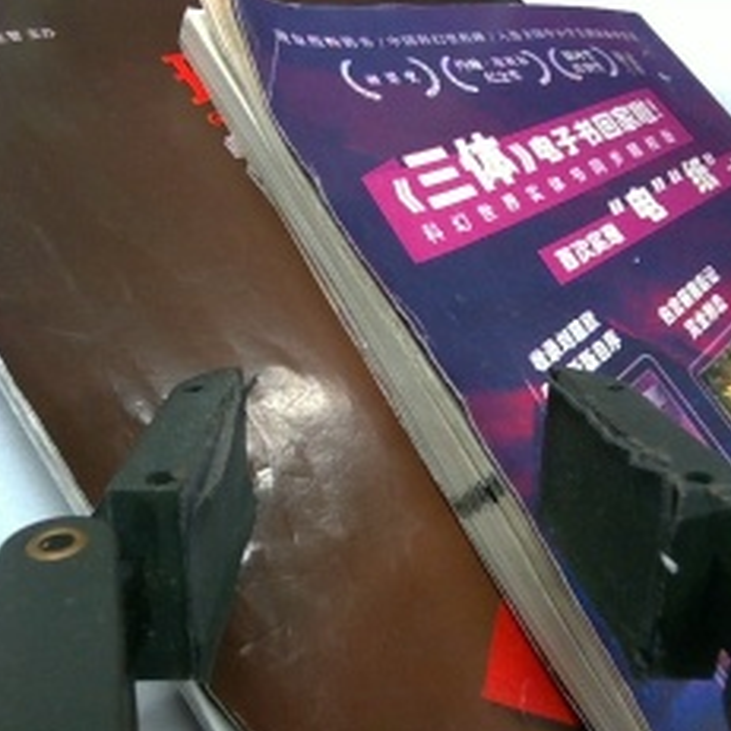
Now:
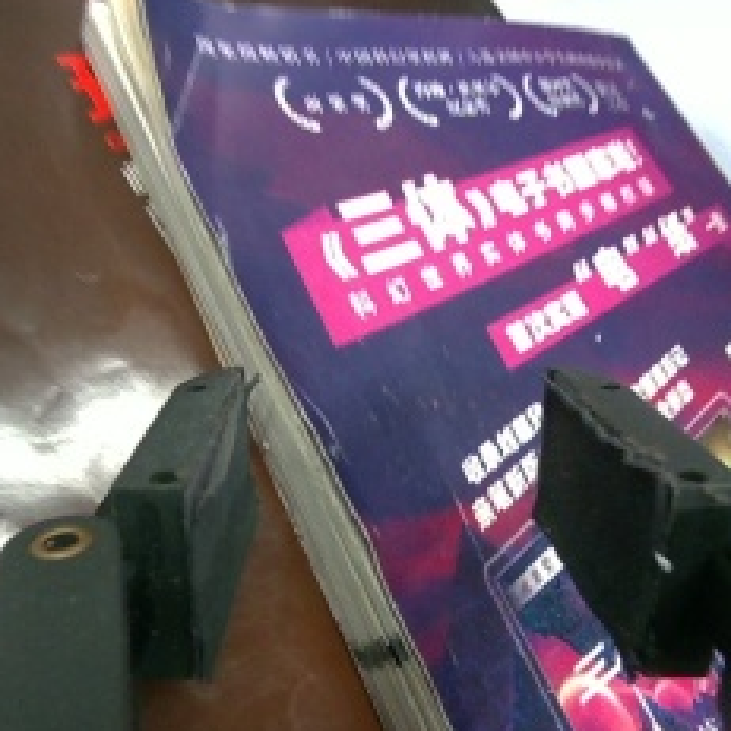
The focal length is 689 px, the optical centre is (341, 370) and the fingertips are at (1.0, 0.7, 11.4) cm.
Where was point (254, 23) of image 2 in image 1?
[317, 18]
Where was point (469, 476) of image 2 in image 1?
[536, 365]
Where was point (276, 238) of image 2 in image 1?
[358, 182]
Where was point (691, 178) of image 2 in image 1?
[709, 129]
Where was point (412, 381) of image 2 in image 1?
[481, 291]
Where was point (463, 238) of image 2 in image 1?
[510, 181]
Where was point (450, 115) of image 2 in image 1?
[488, 84]
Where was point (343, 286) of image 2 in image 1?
[415, 218]
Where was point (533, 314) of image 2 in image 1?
[577, 242]
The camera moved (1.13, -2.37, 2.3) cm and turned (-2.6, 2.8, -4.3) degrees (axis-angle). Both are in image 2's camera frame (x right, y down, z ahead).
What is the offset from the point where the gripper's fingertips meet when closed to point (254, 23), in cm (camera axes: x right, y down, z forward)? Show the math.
In image 1: (317, 18)
Lens distortion: small
Without the rotation = (317, 18) rotated by (2.6, -2.8, 4.3) degrees = (311, -25)
Parallax in x = 311 - 254 = 57 px
Pixels from centre = 311 - 341 = -30 px
Depth = (focal length * move right - pixels from centre * move ahead) / parallax = (689 * 1.13 - (-30) * 2.3) / 57 = (778.57 - (-69)) / 57 = 847.57 / 57 = 14.9 cm
Right of the camera = (x - centre x) * depth / focal length = (254 - 341) * 14.9 / 689 = -1.9 cm
Down from the camera = (y - centre y) * depth / focal length = (23 - 370) * 14.9 / 689 = -7.5 cm
Offset = (right, down, depth) - fingertips = (-1.9, -7.5, 14.9) - (1.0, 0.7, 11.4) = (-2.9, -8.2, 3.5) cm
Between the fingers? no
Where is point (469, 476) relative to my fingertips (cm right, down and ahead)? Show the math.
In image 1: (536, 365)
Lens distortion: small
Without the rotation = (536, 365) rotated by (2.6, -2.8, 4.3) degrees = (501, 347)
Parallax in y = 347 - 476 = -129 px
Pixels from centre = 347 - 370 = -23 px
Depth = (focal length * move down - pixels from centre * move ahead) / parallax = (689 * (-2.37) - (-23) * 2.3) / (-129) = (-1632.93 - (-52.9)) / (-129) = -1580.03 / (-129) = 12.2 cm
Right of the camera = (x - centre x) * depth / focal length = (469 - 341) * 12.2 / 689 = 2.3 cm
Down from the camera = (y - centre y) * depth / focal length = (476 - 370) * 12.2 / 689 = 1.9 cm
Offset = (right, down, depth) - fingertips = (2.3, 1.9, 12.2) - (1.0, 0.7, 11.4) = (1.3, 1.2, 0.8) cm
Between the fingers? maybe
